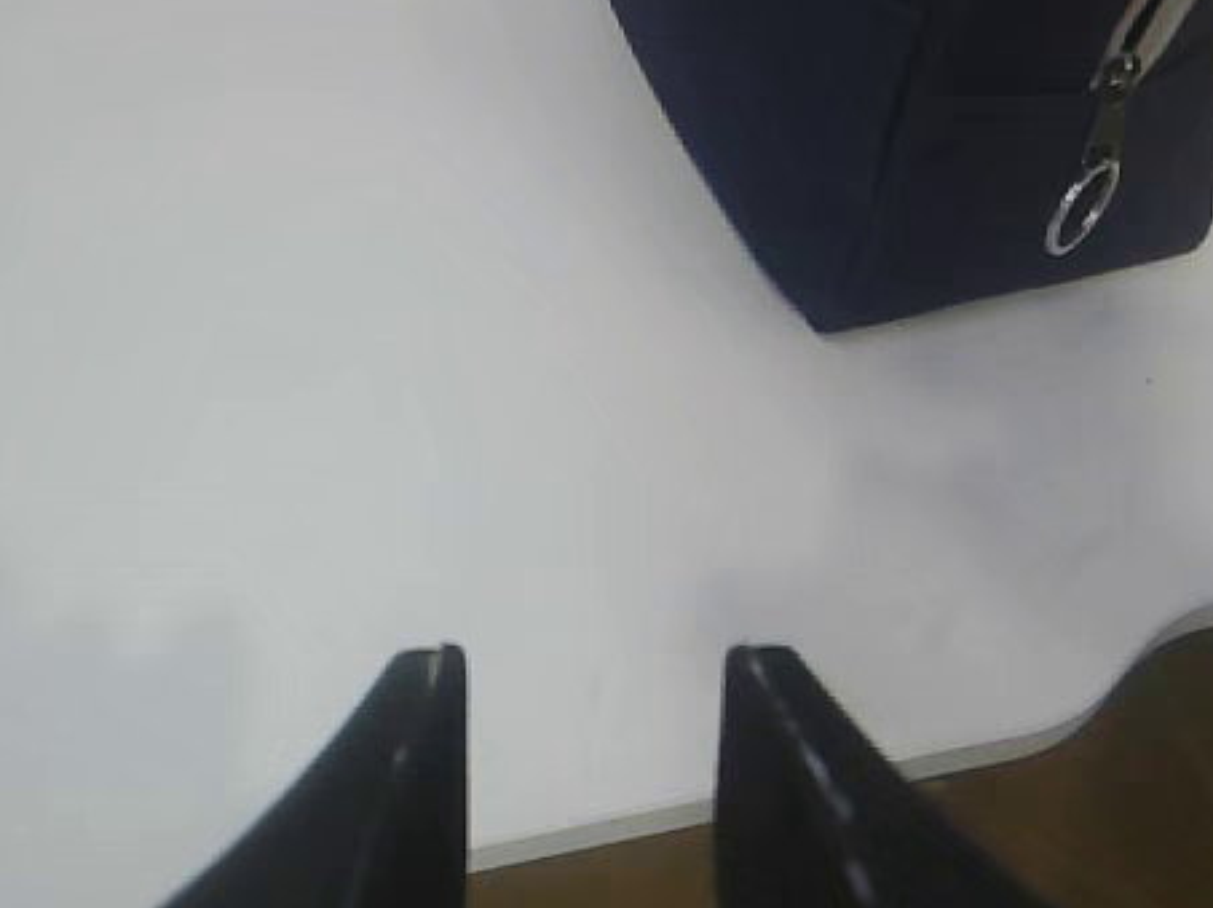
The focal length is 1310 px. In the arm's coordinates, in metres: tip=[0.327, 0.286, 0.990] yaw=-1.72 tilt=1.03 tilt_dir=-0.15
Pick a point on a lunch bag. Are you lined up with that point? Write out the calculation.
Lunch bag: at (970, 38)
Going straight down, the gripper lands: below the picture
Offset right in the picture ~ 0.098 m
Offset up in the picture ~ 0.231 m
Picture right, in the arm's axes = (cos(yaw), sin(yaw)) = (cos(-1.72), sin(-1.72)) = (-0.149, -0.989)
Picture up, in the arm's axes = (-sin(yaw), cos(yaw)) = (0.989, -0.149)
Move = offset right * picture right + offset up * picture up = 0.098 * (-0.149, -0.989) + 0.231 * (0.989, -0.149) = (0.214, -0.131) m
Target = tip + move = (0.327, 0.286) + (0.214, -0.131) = (0.541, 0.155) m
Length of the move = sqrt(0.214**2 + (-0.131)**2) = 0.251 m
Lined up (within 0.02 m)? 0.251 >= 0.02, so no
